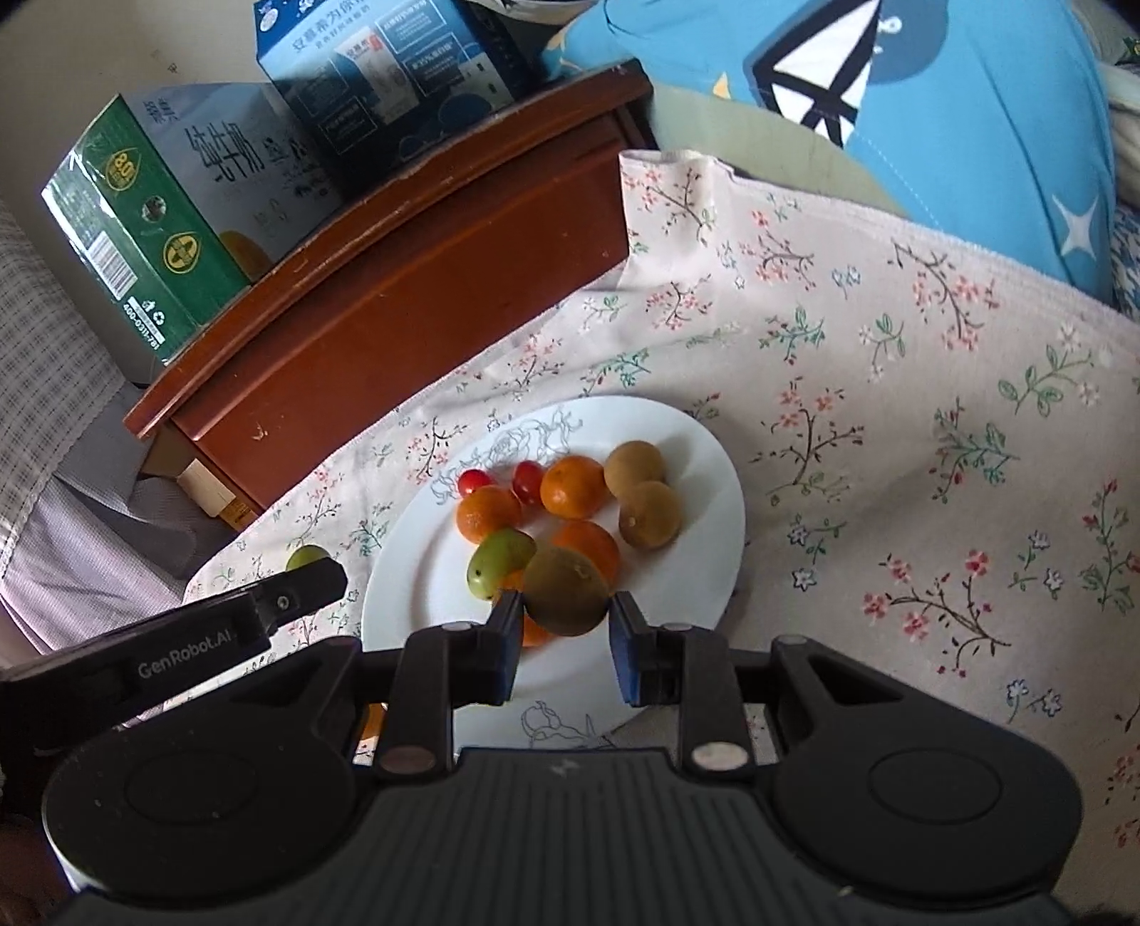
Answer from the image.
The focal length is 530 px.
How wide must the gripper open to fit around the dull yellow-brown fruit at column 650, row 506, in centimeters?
2.6 centimeters
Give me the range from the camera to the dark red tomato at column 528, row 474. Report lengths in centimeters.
27.8 centimeters
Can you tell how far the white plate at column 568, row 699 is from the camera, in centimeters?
19.4 centimeters
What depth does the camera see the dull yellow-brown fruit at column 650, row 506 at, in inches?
8.6 inches
